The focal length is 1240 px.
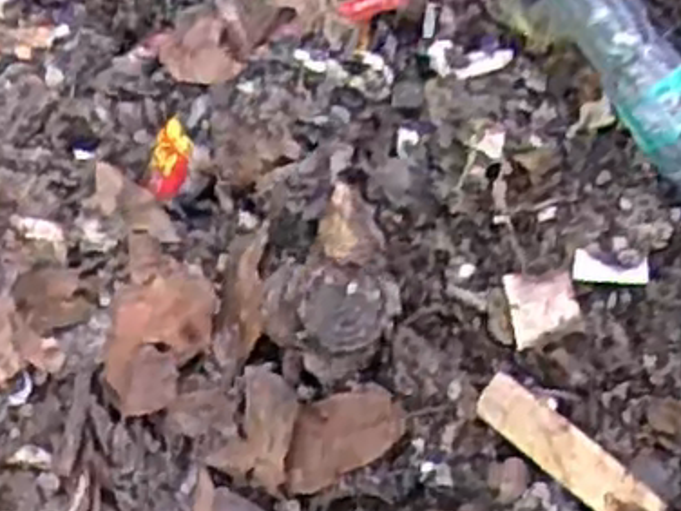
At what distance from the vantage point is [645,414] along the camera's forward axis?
3.131 ft

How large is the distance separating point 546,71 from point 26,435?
504 mm

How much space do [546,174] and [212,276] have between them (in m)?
0.296

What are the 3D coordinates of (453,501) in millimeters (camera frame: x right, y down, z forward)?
(80, 174, 866)

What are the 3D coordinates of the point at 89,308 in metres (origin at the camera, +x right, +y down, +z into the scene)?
(-0.176, 0.038, 0.874)

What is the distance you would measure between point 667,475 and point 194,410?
0.373m

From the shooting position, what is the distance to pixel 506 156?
0.997 metres

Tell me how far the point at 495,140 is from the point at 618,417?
240mm

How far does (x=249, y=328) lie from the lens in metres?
0.812

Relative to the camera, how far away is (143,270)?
876mm

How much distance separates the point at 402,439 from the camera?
842 mm

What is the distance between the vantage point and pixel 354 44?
3.334 feet

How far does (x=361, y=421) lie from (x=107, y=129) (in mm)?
335

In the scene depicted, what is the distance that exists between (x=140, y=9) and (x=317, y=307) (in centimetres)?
41.5

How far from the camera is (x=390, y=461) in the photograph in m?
0.829

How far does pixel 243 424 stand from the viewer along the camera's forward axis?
2.677 feet

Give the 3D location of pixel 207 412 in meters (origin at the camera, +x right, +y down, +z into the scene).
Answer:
(-0.089, 0.105, 0.826)

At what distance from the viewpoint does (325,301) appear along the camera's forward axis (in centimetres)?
72.3
